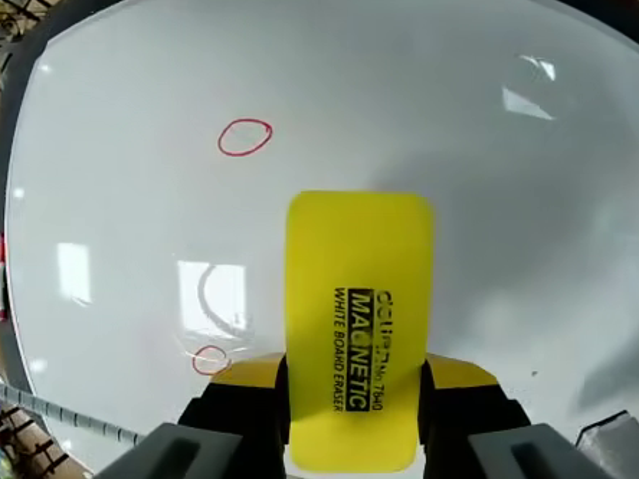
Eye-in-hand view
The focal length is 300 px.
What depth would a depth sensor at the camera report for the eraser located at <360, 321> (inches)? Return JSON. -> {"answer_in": 3.5}
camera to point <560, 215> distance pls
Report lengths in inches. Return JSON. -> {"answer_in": 6.0}
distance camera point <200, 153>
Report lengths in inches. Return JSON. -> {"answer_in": 7.3}
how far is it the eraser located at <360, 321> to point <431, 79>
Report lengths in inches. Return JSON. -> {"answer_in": 6.1}
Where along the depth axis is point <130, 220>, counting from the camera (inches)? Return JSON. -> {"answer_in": 7.7}
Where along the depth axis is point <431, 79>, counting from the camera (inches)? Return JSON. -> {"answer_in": 6.3}
